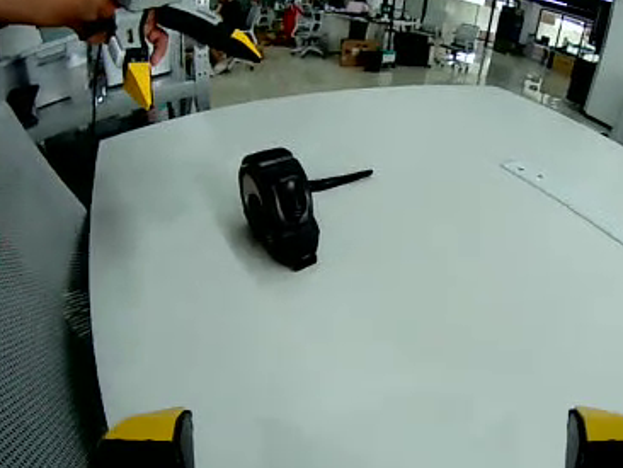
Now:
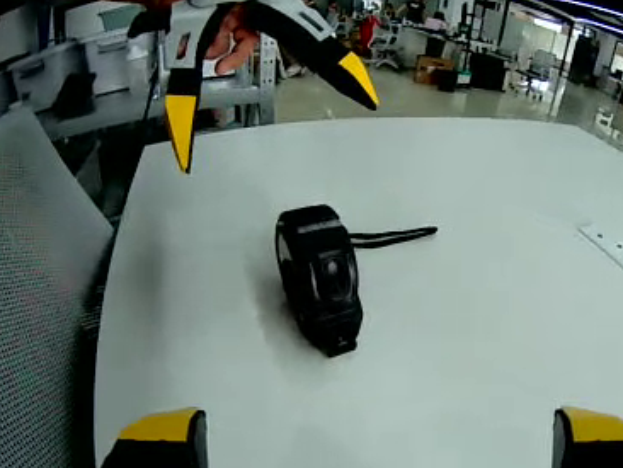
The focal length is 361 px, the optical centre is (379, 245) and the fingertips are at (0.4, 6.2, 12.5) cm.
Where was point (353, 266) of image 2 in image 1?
[307, 190]
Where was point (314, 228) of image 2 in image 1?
[273, 162]
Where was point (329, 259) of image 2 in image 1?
[288, 180]
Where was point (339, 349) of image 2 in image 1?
[303, 263]
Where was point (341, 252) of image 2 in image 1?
[297, 177]
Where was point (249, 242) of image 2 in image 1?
[212, 201]
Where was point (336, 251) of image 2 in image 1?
[293, 175]
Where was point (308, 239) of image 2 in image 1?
[270, 169]
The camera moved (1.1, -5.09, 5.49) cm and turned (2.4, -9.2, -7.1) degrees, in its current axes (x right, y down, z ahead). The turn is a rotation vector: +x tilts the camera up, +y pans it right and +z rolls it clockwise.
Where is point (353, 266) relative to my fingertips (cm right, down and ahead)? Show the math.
Same point in image 1: (307, 190)
Lens distortion: small
Corrected for the turn = (307, 190) rotated by (-2.4, 9.2, 7.1) degrees = (372, 201)
Disparity in y = 201 − 266 = -65 px
Pixels from centre = 201 − 245 = -44 px
Depth = (focal length × move down − pixels from centre × move ahead) / disparity = (361 × (-5.09) − (-44) × 5.49) / (-65) = (-1837.49 − (-241.56)) / (-65) = -1595.93 / (-65) = 24.6 cm
Right of the camera = (x − centre x) × depth / focal length = (353 − 379) × 24.6 / 361 = -1.8 cm
Down from the camera = (y − centre y) × depth / focal length = (266 − 245) × 24.6 / 361 = 1.4 cm
Offset = (right, down, depth) − fingertips = (-1.8, 1.4, 24.6) − (0.4, 6.2, 12.5) = (-2.2, -4.8, 12.1) cm
Between the fingers? no
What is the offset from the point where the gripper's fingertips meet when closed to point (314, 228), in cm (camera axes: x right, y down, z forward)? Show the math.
Same point in image 1: (273, 162)
Lens distortion: too large to triangulate
Estimated depth ≈ 23.6 cm
Right of the camera = (x − centre x) × depth / focal length = (314 − 379) × 23.6 / 361 = -4.2 cm
Down from the camera = (y − centre y) × depth / focal length = (228 − 245) × 23.6 / 361 = -1.1 cm
Offset = (right, down, depth) − fingertips = (-4.2, -1.1, 23.6) − (0.4, 6.2, 12.5) = (-4.6, -7.3, 11.1) cm
Between the fingers? no
